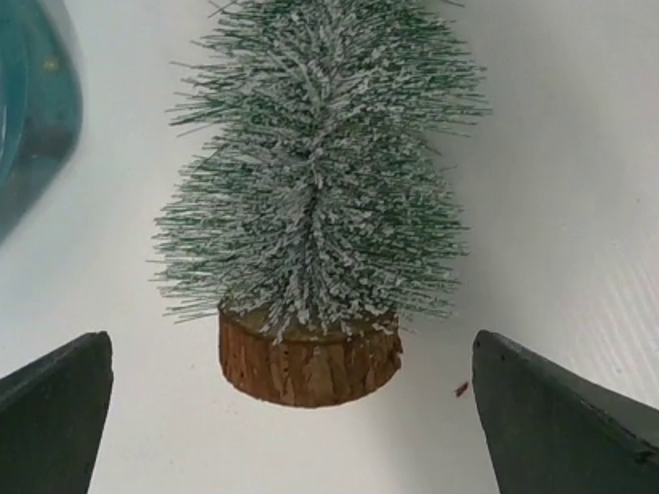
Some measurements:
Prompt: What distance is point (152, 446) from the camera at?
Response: 44.5 cm

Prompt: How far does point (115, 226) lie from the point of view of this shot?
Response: 43.9 cm

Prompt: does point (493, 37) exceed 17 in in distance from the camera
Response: no

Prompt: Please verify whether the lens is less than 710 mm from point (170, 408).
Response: yes

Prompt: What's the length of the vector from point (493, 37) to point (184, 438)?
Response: 32.0 cm

